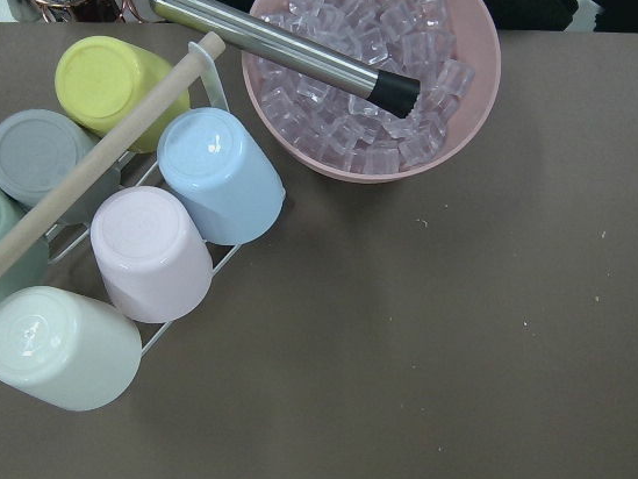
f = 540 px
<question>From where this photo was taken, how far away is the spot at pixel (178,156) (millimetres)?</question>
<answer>323 millimetres</answer>
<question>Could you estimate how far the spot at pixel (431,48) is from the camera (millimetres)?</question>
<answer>454 millimetres</answer>
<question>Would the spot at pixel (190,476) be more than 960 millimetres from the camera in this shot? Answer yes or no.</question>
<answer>No</answer>
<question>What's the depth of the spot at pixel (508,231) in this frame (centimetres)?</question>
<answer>49.4 centimetres</answer>
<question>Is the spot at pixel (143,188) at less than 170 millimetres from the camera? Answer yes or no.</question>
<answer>No</answer>
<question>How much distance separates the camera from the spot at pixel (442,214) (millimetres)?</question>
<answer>493 millimetres</answer>
